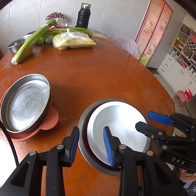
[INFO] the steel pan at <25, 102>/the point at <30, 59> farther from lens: point at <30, 59>
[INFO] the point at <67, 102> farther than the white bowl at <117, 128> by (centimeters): 4.4
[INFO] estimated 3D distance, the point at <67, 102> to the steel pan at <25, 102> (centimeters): 9.9
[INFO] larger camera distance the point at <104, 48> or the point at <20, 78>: point at <104, 48>
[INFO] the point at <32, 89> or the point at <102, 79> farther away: point at <102, 79>
